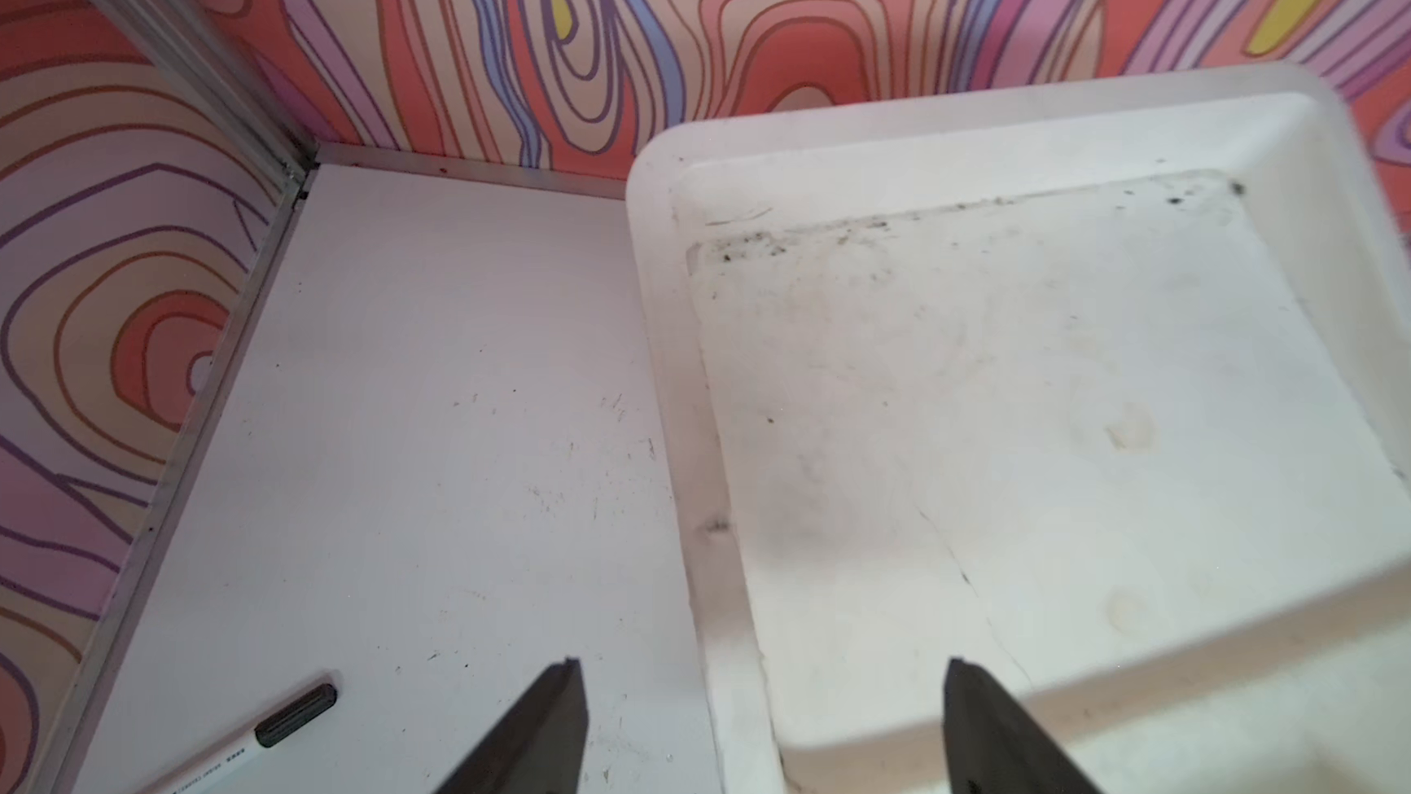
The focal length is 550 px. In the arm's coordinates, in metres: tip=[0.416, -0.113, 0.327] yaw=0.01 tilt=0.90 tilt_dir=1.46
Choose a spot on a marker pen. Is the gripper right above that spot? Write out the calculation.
Marker pen: at (194, 769)
Spot straight below the gripper: (735, 681)
Error right in the picture ≈ -0.289 m
Error up in the picture ≈ -0.050 m
Picture right, in the arm's axes = (cos(yaw), sin(yaw)) = (cos(0.01), sin(0.01)) = (1.000, 0.010)
Picture up, in the arm's axes = (-sin(yaw), cos(yaw)) = (-0.010, 1.000)
Move = error right * picture right + error up * picture up = -0.289 * (1.000, 0.010) + (-0.050) * (-0.010, 1.000) = (-0.288, -0.053) m
Goal = tip + move = (0.416, -0.113) + (-0.288, -0.053) = (0.128, -0.166) m
Length of the move = sqrt((-0.288)^2 + (-0.053)^2) = 0.293 m
Lined up (within 0.02 m)? 0.293 >= 0.02, so no
